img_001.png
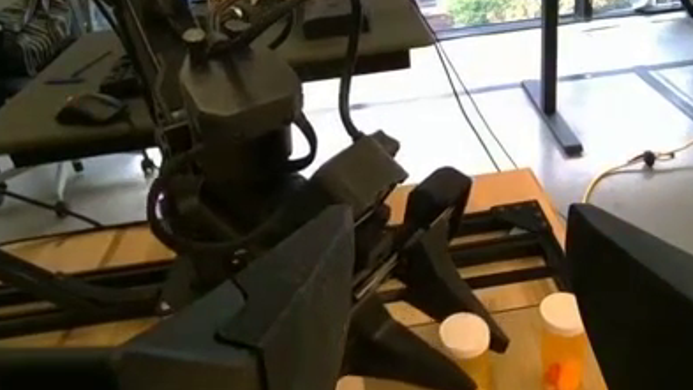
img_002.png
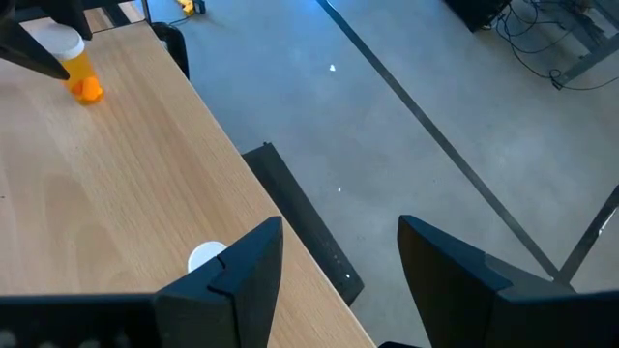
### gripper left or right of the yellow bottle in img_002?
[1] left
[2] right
2

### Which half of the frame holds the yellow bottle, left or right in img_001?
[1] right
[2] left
1

